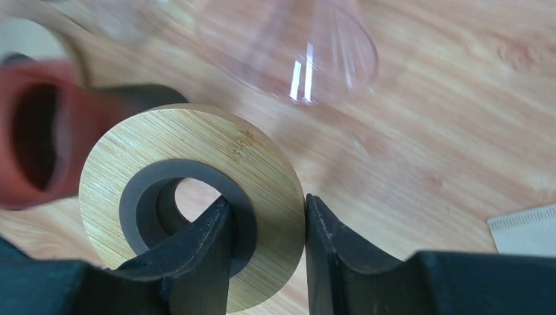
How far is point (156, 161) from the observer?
12.5 centimetres

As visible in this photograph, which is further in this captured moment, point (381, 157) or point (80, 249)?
point (80, 249)

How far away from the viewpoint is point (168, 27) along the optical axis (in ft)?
0.883

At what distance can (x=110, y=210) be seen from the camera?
0.135 metres

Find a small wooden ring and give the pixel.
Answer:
(179, 146)

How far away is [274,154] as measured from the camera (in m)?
0.119

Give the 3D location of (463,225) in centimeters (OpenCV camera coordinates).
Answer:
(13.4, 5.0, 23.3)

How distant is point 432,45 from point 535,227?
0.145 m

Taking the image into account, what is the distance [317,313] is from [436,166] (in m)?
0.174

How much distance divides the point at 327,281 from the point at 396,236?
0.599ft

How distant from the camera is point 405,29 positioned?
23.2cm

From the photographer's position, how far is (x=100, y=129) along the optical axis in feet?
0.551

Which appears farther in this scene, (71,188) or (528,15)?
(528,15)

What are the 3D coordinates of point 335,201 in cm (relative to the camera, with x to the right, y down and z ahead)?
(4.5, 3.4, 25.1)

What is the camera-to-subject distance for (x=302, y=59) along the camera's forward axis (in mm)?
248

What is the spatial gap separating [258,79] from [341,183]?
0.105m

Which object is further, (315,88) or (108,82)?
(108,82)

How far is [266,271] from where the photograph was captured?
5.35 inches
